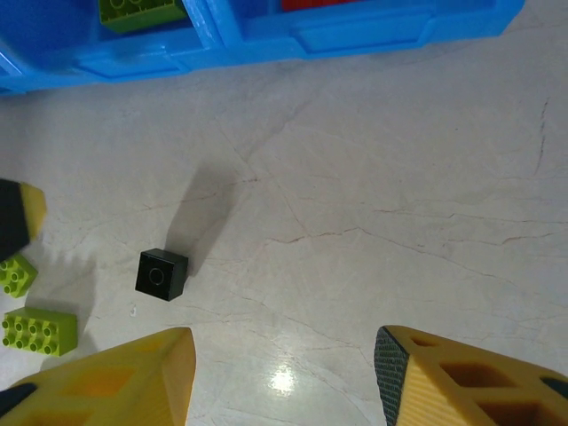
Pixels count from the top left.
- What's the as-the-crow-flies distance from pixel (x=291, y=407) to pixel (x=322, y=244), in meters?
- about 0.131 m
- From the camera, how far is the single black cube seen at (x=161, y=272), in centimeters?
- about 26.4 cm
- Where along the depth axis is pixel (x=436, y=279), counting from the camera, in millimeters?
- about 233 mm
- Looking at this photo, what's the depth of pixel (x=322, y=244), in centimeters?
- about 25.2 cm
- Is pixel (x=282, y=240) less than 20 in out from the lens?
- yes
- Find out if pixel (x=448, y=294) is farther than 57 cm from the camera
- no
